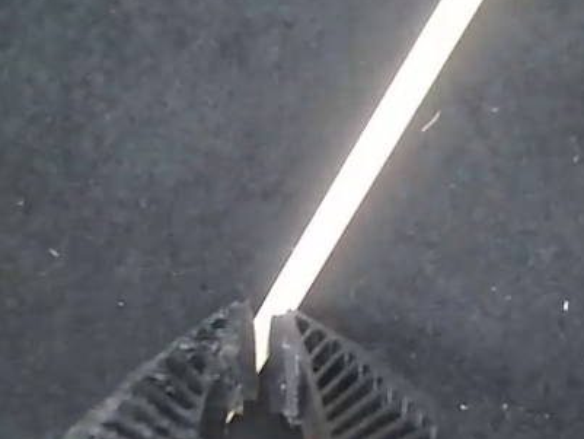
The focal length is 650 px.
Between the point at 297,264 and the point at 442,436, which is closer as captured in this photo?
the point at 442,436

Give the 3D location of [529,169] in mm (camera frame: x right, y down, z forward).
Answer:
(44, -9, 120)

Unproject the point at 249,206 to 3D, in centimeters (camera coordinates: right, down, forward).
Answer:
(-0.8, -0.3, 13.2)

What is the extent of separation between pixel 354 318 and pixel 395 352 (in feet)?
0.035

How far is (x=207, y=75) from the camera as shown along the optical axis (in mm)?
129

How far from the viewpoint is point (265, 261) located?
13.3 centimetres

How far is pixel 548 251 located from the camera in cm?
12.2

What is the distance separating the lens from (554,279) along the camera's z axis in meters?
0.122

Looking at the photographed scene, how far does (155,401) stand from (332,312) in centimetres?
4.0

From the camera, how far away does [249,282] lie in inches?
5.27

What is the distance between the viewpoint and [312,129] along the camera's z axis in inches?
5.06

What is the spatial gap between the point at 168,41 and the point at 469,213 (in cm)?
6.6

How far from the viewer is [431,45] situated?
0.121 meters

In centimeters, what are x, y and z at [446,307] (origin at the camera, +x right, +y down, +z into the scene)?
(3.0, 1.7, 12.5)

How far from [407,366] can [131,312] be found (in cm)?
5.7

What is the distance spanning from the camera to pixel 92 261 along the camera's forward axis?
0.137 metres

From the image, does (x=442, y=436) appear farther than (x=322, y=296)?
No

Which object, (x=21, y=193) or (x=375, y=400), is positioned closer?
(x=375, y=400)

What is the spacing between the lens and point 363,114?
12.6 cm

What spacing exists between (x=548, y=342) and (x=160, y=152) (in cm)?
8.5

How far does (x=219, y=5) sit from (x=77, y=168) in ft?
0.138
